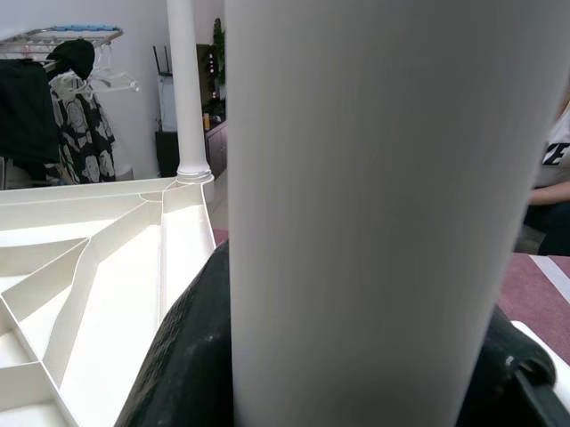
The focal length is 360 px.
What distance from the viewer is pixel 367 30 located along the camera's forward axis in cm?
4.2

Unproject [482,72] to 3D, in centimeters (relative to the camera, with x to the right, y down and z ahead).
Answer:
(2.4, -1.6, 4.3)

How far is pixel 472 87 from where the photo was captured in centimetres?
4.3

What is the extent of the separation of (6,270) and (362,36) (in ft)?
1.153

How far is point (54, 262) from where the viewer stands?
277 millimetres

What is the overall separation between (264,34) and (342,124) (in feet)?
0.052

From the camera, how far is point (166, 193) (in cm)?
41.5

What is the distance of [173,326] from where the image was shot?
61 millimetres

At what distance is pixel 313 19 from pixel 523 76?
0.088 ft

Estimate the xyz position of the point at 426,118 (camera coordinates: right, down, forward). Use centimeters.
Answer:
(1.7, -1.1, 4.4)

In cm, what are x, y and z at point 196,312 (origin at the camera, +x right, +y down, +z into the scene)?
(-1.5, 1.8, 6.1)

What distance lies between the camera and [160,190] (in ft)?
1.423

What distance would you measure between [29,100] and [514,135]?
1021mm

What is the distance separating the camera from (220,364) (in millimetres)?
56

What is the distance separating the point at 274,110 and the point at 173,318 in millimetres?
41

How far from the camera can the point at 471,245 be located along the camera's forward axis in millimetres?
52

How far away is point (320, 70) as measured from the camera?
0.146ft
